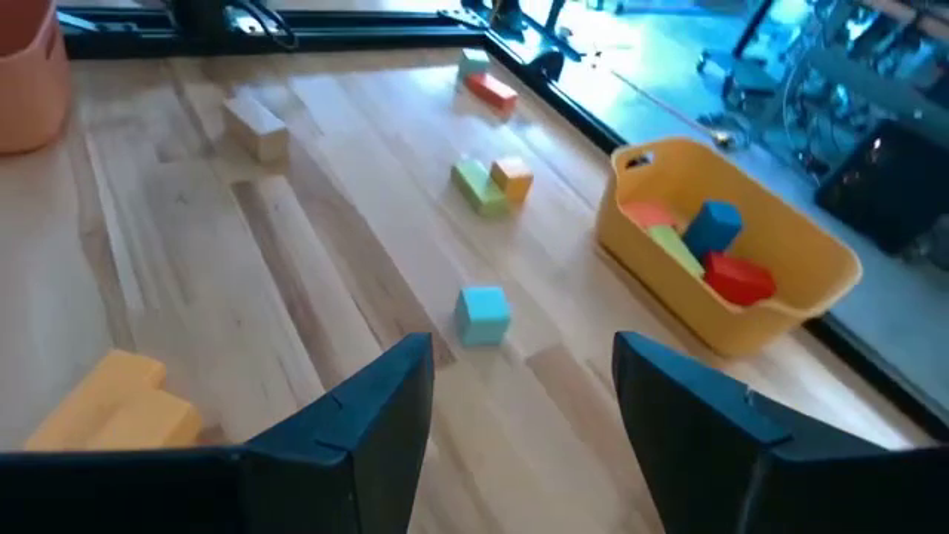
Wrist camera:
- If I drag the red block @ (739, 279) straight away from the teal cube @ (482, 310), which way does it move in the image, left or right?
= right
- Suppose the teal cube @ (482, 310) is centered in the frame; which way should the camera turn to center the red block @ (739, 279) instead, right or left?
= right
